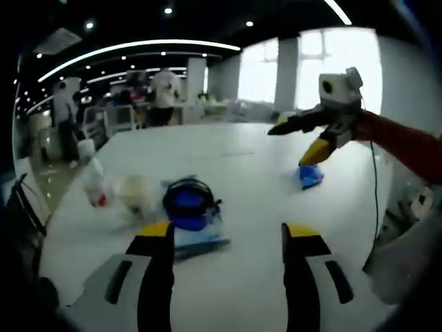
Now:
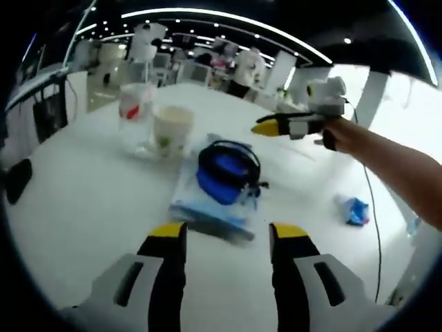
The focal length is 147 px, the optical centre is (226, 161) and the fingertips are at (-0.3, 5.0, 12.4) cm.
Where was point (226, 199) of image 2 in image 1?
[198, 226]
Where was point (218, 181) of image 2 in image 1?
[186, 216]
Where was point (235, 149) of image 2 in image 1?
[185, 185]
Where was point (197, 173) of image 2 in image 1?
[169, 218]
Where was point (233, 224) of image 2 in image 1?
[211, 241]
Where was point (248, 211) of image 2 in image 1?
[217, 226]
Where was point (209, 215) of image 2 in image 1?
[191, 244]
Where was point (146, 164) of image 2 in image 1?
[129, 231]
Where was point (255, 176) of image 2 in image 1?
[210, 199]
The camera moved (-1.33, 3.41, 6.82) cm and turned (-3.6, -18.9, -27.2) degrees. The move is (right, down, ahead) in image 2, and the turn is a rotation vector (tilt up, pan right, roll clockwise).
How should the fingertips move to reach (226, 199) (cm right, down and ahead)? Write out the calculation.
In image 1: (198, 226)
Lens distortion: small
With the camera's turn undone = (198, 226) rotated by (3.6, 18.9, 27.2) degrees = (222, 206)
Parallax in y = 206 - 199 = 7 px, too small to triangulate
Depth by eye ≈ 19.5 cm
Right of the camera = (x - centre x) · depth / focal length = (226 - 226) · 19.5 / 147 = 0.0 cm
Down from the camera = (y - centre y) · depth / focal length = (199 - 161) · 19.5 / 147 = 5.0 cm
Offset = (right, down, depth) - fingertips = (0.0, 5.0, 19.5) - (-0.3, 5.0, 12.4) = (0.3, 0.0, 7.1) cm
Is that point where the fingertips would close? no
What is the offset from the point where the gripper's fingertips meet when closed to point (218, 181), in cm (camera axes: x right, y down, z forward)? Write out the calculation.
In image 1: (186, 216)
Lens distortion: too large to triangulate
Depth by eye ≈ 21.4 cm
Right of the camera = (x - centre x) · depth / focal length = (218 - 226) · 21.4 / 147 = -1.2 cm
Down from the camera = (y - centre y) · depth / focal length = (181 - 161) · 21.4 / 147 = 2.9 cm
Offset = (right, down, depth) - fingertips = (-1.2, 2.9, 21.4) - (-0.3, 5.0, 12.4) = (-0.9, -2.1, 9.0) cm
Is that point where the fingertips would close? no
